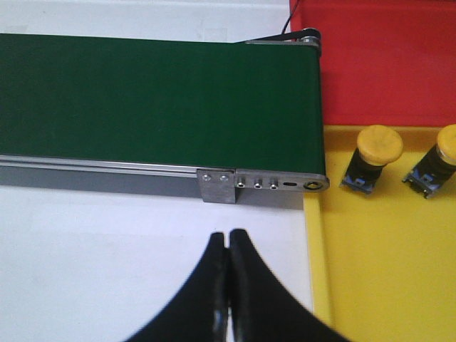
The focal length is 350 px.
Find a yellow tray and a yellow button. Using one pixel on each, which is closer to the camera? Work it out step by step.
Yellow tray: at (382, 247), depth ≈ 33.1 cm
Yellow button: at (380, 145), depth ≈ 29.8 cm
Depths: 29.8 < 33.1
Answer: yellow button
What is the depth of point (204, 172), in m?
0.30
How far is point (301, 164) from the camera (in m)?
0.30
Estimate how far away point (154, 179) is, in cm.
37.5
